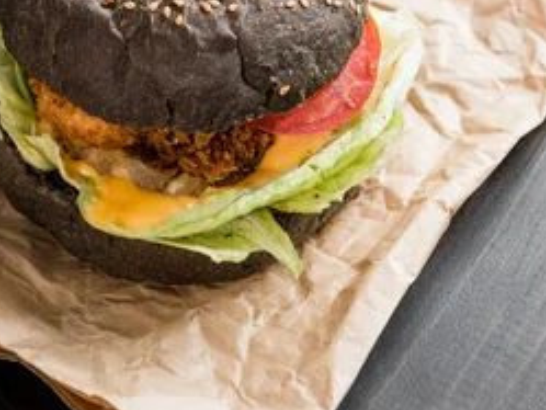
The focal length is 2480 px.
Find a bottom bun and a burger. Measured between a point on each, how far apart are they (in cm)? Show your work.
Bottom bun: at (112, 246), depth ≈ 65.6 cm
Burger: at (187, 60), depth ≈ 63.2 cm
Difference in the image plane ≈ 5.4 cm
Depth difference = 65.6 − 63.2 = 2.4 cm
Distance = √(difference in the image plane² + depth difference²) = √(5.4² + 2.4²) = 5.9 cm
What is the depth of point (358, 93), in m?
0.66
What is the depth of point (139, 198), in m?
0.65
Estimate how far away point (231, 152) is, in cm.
65.1
